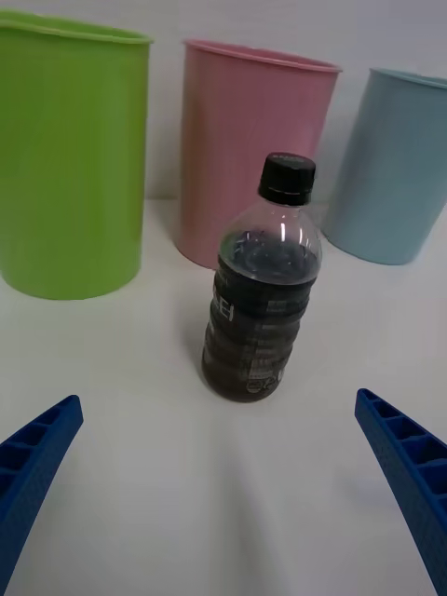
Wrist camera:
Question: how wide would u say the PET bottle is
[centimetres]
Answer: Close to 6.3 cm.

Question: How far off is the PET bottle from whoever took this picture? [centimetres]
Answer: Looks like 22.6 cm.

